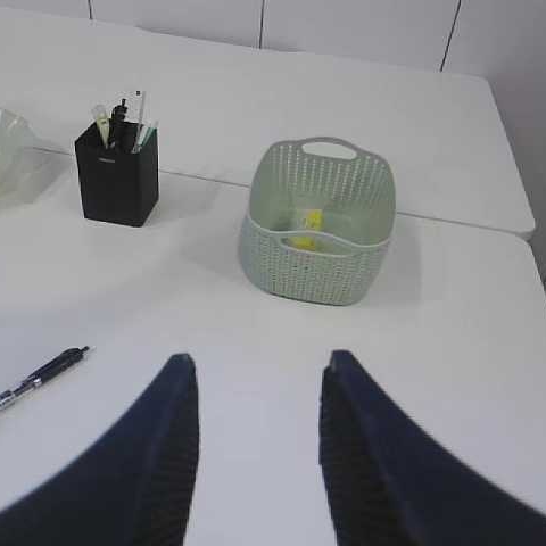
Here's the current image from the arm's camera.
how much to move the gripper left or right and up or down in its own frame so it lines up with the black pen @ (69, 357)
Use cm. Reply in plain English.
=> The alignment correction needed for the black pen @ (69, 357) in the gripper's own frame is 16.3 cm to the left and 22.3 cm down.
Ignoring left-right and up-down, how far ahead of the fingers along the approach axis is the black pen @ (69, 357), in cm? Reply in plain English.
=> Only counting the approach direction, the black pen @ (69, 357) is forward of the fingertip plane by 32.5 cm.
